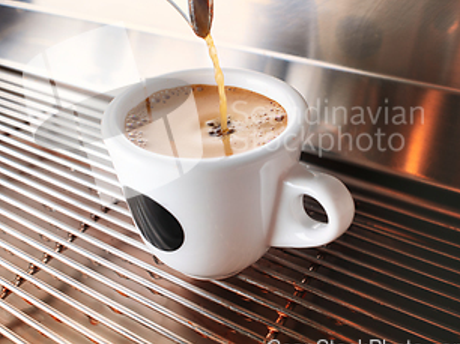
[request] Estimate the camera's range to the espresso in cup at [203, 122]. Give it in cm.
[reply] 25.6 centimeters
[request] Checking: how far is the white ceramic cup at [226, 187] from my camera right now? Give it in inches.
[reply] 8.6 inches
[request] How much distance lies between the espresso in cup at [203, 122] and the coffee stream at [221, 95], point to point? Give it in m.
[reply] 0.013 meters
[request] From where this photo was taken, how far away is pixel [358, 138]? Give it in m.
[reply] 0.300 meters
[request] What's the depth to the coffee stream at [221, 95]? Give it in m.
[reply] 0.250 meters
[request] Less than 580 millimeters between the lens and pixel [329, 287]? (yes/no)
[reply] yes
